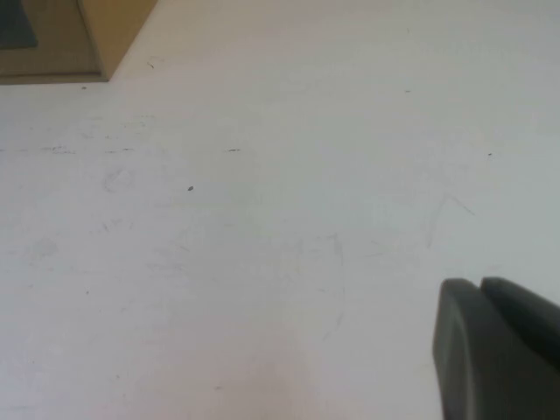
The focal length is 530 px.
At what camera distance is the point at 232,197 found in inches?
13.17

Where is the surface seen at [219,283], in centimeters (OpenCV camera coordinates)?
(-2.9, 3.6, 28.5)

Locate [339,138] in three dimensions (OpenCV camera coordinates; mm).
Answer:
(47, -54, 368)

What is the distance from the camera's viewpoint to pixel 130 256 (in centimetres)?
30.6

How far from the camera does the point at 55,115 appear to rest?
427 mm

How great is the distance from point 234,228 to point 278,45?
23.1 cm

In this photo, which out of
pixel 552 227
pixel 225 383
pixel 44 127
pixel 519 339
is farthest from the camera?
pixel 44 127

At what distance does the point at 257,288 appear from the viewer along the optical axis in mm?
280

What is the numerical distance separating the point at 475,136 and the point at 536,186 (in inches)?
2.29

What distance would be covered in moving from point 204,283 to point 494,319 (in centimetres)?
20.8

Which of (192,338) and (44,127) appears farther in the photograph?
(44,127)

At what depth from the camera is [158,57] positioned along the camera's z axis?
48.3 cm

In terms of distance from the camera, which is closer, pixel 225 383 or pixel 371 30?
pixel 225 383

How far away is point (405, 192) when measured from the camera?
32.2cm

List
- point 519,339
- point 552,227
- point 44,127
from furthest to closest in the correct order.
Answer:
point 44,127 > point 552,227 > point 519,339

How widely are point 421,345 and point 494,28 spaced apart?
0.332 meters

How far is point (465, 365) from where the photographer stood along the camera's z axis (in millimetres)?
93

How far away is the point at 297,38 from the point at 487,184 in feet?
0.794

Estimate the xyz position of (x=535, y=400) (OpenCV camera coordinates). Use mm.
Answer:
(34, 24, 68)

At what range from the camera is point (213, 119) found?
401 mm

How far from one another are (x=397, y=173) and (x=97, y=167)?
0.672 feet

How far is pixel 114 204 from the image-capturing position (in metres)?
0.341
